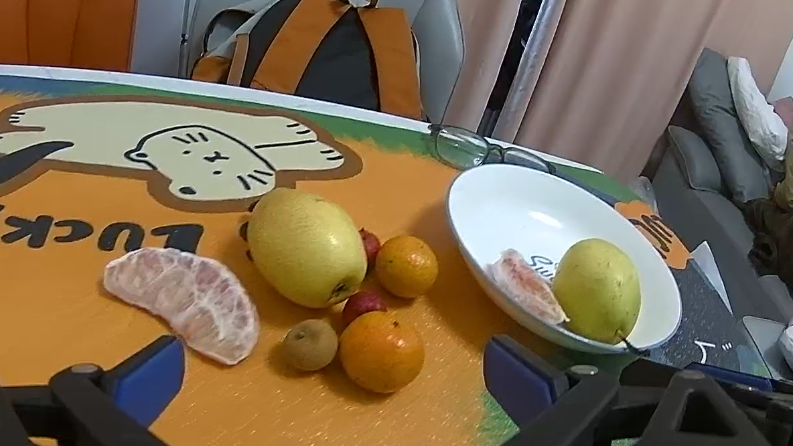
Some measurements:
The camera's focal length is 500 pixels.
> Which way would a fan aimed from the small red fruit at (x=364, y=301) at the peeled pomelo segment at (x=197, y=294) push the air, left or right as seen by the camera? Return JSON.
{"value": "left"}
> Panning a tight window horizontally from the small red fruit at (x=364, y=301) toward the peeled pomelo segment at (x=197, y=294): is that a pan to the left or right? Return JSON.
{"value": "left"}
